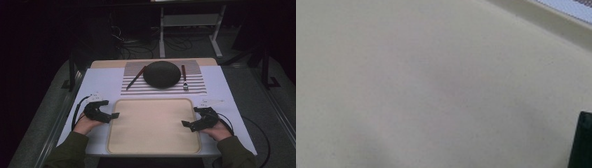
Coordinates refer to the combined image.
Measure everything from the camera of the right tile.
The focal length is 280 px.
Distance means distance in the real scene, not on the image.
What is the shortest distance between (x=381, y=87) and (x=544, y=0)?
0.417 ft

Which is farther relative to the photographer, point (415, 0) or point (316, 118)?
point (415, 0)

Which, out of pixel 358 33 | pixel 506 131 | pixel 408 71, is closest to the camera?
pixel 506 131

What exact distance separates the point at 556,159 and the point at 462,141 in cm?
4.4

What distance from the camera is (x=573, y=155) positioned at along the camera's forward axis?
92mm

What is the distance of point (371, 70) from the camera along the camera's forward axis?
6.82 inches

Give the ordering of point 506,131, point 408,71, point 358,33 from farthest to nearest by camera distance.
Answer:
1. point 358,33
2. point 408,71
3. point 506,131

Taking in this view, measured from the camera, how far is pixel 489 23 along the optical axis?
0.627 feet

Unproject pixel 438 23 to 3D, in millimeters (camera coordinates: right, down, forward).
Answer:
(-4, -41, 194)

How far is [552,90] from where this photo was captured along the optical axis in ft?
0.52

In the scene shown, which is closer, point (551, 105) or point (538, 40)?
point (551, 105)

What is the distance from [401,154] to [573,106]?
91mm

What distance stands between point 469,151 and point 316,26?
0.14 m

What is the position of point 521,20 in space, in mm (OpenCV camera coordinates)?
(49, -41, 191)

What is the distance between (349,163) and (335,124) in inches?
1.02

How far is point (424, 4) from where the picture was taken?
0.674ft

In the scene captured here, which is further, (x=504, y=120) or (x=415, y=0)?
(x=415, y=0)

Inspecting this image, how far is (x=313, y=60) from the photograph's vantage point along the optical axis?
18.1 centimetres

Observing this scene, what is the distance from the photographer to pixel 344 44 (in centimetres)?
18.7

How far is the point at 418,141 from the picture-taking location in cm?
14.5

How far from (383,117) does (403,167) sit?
1.25 inches

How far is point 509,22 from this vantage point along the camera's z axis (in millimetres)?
190

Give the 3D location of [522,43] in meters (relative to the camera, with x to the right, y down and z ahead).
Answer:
(0.047, -0.024, 0.180)
